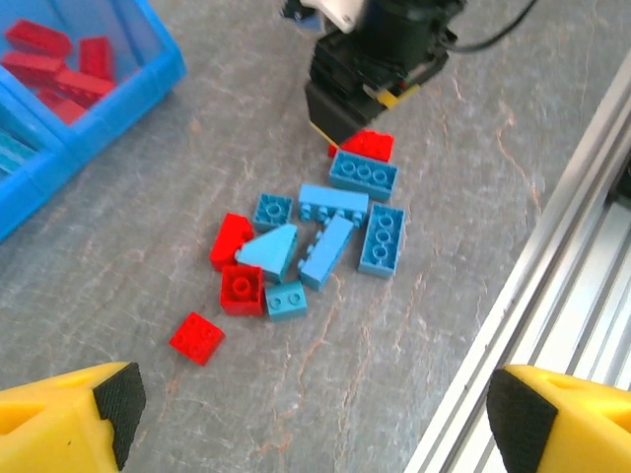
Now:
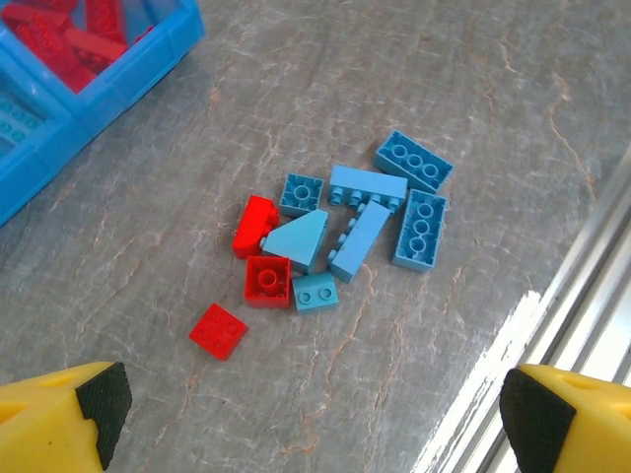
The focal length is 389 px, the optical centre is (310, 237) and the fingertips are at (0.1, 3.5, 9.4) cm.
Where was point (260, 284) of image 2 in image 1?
[234, 291]
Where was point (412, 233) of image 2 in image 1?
[375, 241]
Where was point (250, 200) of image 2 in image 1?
[226, 217]
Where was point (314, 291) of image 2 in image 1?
[284, 296]
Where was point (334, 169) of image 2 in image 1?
[302, 188]
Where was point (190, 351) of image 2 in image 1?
[170, 358]
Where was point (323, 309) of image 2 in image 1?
[295, 315]
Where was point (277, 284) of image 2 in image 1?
[250, 291]
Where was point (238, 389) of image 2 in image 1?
[215, 392]
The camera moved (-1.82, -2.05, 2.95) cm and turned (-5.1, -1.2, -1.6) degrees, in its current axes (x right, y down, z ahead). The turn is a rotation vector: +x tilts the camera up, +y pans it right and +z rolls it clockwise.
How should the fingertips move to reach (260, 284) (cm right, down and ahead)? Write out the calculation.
In image 1: (234, 291)
Lens distortion: small
Corrected for the turn = (234, 291) rotated by (5.1, 1.2, 1.6) degrees = (242, 254)
Shift in y = 254 - 284 = -30 px
Pixels from centre = 254 - 237 = 17 px
Depth = (focal length · move down - pixels from centre · move ahead) / shift = (389 · (-2.05) - 17 · 2.95) / (-30) = (-797.45 - 50.15) / (-30) = -847.6 / (-30) = 28.3 cm
Right of the camera = (x - centre x) · depth / focal length = (260 - 310) · 28.3 / 389 = -3.6 cm
Down from the camera = (y - centre y) · depth / focal length = (284 - 237) · 28.3 / 389 = 3.4 cm
Offset = (right, down, depth) - fingertips = (-3.6, 3.4, 28.3) - (0.1, 3.5, 9.4) = (-3.7, -0.1, 18.9) cm
If I closed now, would that point be between the fingertips? no
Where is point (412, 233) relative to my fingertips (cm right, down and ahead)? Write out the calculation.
In image 1: (375, 241)
Lens distortion: small
Corrected for the turn = (375, 241) rotated by (5.1, 1.2, 1.6) degrees = (384, 208)
Shift in x = 384 - 412 = -28 px
Pixels from centre = 384 - 310 = 74 px
Depth = (focal length · move right - pixels from centre · move ahead) / shift = (389 · (-1.82) - 74 · 2.95) / (-28) = (-707.98 - 218.3) / (-28) = -926.28 / (-28) = 33.1 cm
Right of the camera = (x - centre x) · depth / focal length = (412 - 310) · 33.1 / 389 = 8.7 cm
Down from the camera = (y - centre y) · depth / focal length = (233 - 237) · 33.1 / 389 = -0.3 cm
Offset = (right, down, depth) - fingertips = (8.7, -0.3, 33.1) - (0.1, 3.5, 9.4) = (8.6, -3.8, 23.7) cm
If I closed now, would that point be between the fingertips? no
